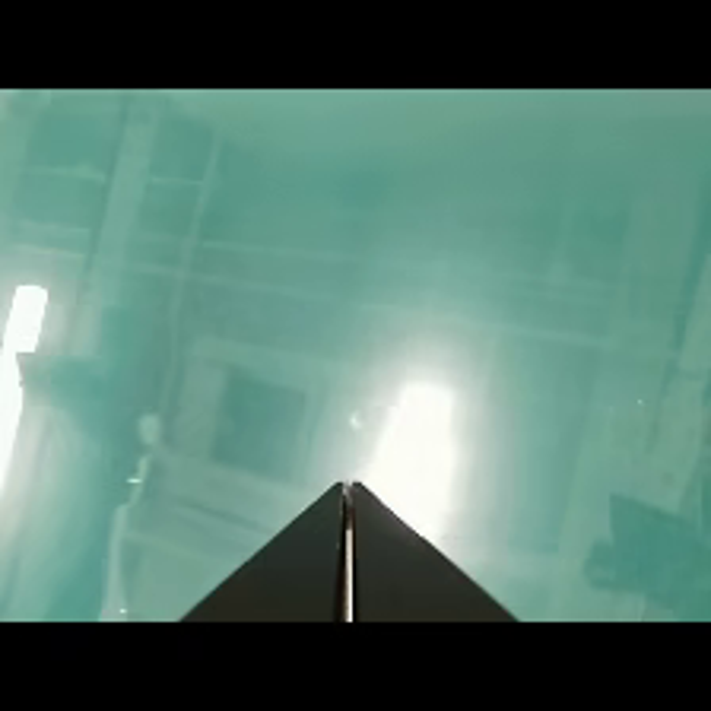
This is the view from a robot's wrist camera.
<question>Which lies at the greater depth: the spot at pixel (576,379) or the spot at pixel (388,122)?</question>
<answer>the spot at pixel (388,122)</answer>
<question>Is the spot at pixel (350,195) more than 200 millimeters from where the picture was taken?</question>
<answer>yes</answer>
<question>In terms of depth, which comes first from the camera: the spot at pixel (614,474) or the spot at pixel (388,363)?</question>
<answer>the spot at pixel (614,474)</answer>
